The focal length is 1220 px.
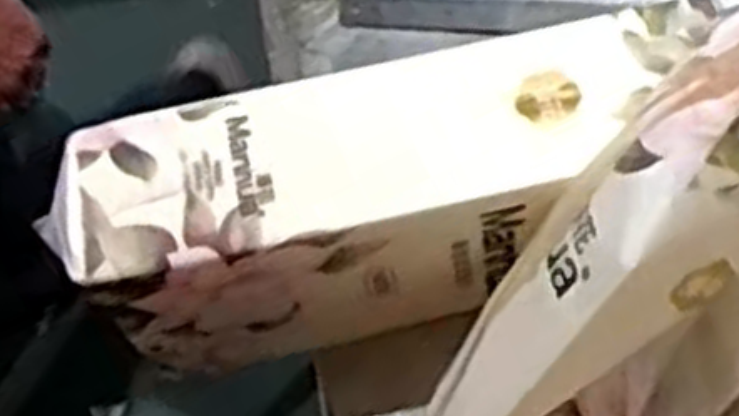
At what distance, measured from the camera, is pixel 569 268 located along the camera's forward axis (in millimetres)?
571

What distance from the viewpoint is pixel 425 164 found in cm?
60.4

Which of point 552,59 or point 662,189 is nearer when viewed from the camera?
point 662,189

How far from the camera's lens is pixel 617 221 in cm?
55.0

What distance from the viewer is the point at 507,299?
60.6 centimetres

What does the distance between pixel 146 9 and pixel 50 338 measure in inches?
17.84

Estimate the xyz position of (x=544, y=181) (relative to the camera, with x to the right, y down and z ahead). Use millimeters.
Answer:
(86, -13, 596)

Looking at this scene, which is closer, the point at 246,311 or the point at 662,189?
the point at 662,189

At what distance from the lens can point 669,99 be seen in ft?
1.81

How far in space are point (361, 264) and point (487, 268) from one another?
7.5 cm

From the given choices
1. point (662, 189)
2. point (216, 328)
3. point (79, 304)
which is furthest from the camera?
point (79, 304)

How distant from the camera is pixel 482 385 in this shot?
0.60 metres

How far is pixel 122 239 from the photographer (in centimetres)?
59.5

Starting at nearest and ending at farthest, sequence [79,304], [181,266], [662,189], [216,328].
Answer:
[662,189] < [181,266] < [216,328] < [79,304]

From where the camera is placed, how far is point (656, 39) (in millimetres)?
619

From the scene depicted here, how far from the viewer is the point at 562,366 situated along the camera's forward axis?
571 mm

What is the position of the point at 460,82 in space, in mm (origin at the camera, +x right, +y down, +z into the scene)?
(46, -64, 616)

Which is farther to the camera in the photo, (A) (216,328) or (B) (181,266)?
(A) (216,328)

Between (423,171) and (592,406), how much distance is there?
0.526 ft

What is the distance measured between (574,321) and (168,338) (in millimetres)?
224

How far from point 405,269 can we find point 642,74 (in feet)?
0.53

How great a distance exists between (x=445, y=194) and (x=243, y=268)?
0.10 m

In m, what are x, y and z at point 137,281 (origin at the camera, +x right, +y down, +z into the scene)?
(-0.107, 0.033, 0.595)
